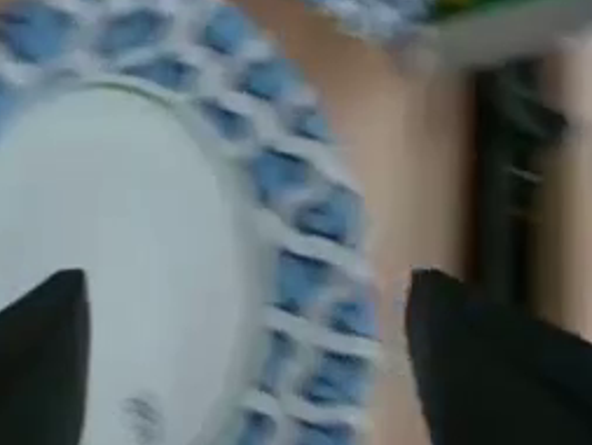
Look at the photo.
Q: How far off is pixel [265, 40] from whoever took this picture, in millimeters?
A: About 249 millimeters
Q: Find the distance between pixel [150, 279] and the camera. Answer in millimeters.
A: About 250 millimeters
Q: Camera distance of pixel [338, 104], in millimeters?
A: About 387 millimeters
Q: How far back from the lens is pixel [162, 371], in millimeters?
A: About 246 millimeters
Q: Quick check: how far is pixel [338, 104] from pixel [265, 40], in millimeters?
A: About 141 millimeters
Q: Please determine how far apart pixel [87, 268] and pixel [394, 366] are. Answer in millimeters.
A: About 218 millimeters
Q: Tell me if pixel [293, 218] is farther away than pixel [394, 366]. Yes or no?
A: No
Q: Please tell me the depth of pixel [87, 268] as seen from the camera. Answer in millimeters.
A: About 228 millimeters
